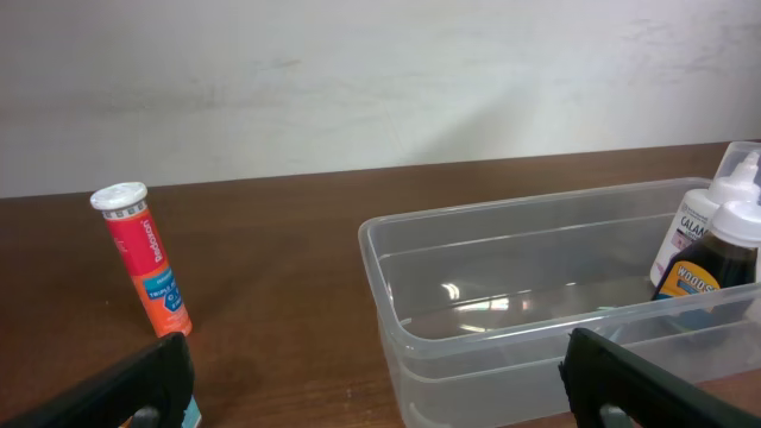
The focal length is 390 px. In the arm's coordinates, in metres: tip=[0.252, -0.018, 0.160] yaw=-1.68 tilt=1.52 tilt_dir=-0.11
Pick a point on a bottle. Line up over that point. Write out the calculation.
Bottle: at (733, 188)
Spot straight below the gripper: below the image
Offset right in the image ≈ 0.262 m
Offset up in the image ≈ 0.194 m
Image right, in the arm's axes = (cos(yaw), sin(yaw)) = (cos(-1.68), sin(-1.68)) = (-0.109, -0.994)
Image up, in the arm's axes = (-sin(yaw), cos(yaw)) = (0.994, -0.109)
Move = offset right × image right + offset up × image up = 0.262 × (-0.109, -0.994) + 0.194 × (0.994, -0.109) = (0.164, -0.282) m
New position = tip + move = (0.252, -0.018) + (0.164, -0.282) = (0.416, -0.300) m
Length of the move = √(0.164² + (-0.282)²) = 0.326 m
Lined up to begin with (within 0.02 m)? 0.326 ≥ 0.02, so no
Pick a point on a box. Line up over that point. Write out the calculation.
Box: at (495, 274)
Spot straight below the gripper: below the image
Offset right in the image ≈ 0.098 m
Offset up in the image ≈ 0.209 m
Image right, in the arm's axes = (cos(yaw), sin(yaw)) = (cos(-1.68), sin(-1.68)) = (-0.109, -0.994)
Image up, in the arm's axes = (-sin(yaw), cos(yaw)) = (0.994, -0.109)
Move = offset right × image right + offset up × image up = 0.098 × (-0.109, -0.994) + 0.209 × (0.994, -0.109) = (0.197, -0.120) m
New position = tip + move = (0.252, -0.018) + (0.197, -0.120) = (0.449, -0.138) m
Length of the move = √(0.197² + (-0.120)²) = 0.231 m
Lined up to begin with (within 0.02 m)? 0.231 ≥ 0.02, so no
